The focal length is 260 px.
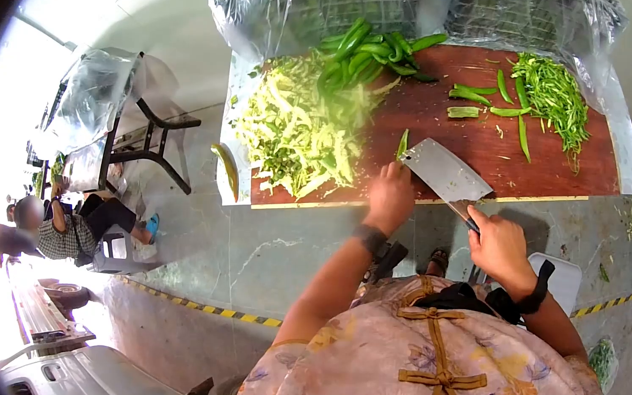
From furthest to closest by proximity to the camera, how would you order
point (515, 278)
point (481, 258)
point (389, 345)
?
1. point (481, 258)
2. point (515, 278)
3. point (389, 345)

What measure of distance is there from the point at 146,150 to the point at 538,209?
2.068m

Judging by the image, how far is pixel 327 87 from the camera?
54.4cm

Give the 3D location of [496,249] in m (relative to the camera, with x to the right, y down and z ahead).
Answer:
(0.239, 0.069, 0.282)

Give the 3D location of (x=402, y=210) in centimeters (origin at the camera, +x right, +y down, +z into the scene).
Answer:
(14.6, 2.1, 42.4)

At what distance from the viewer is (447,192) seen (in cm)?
41.1

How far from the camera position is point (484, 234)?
0.991 ft

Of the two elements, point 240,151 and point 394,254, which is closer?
point 394,254

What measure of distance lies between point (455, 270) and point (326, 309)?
96.6 cm

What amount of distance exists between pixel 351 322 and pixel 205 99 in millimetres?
1553

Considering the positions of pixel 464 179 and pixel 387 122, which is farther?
pixel 387 122

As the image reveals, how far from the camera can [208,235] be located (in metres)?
1.424

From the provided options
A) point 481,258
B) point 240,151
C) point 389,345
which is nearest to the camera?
point 389,345

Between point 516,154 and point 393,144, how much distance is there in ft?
0.924

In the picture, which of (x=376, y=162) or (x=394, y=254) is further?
(x=376, y=162)

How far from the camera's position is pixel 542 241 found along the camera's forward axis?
3.056 ft

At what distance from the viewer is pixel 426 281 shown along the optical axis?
368mm

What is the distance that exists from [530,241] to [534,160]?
0.817 metres

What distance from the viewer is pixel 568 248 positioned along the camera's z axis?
0.872 metres

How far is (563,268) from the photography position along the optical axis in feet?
1.827

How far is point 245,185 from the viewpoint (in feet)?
2.006

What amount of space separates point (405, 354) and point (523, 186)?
0.458m

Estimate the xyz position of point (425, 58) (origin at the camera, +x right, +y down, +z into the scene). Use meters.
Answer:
(0.240, -0.332, 0.507)
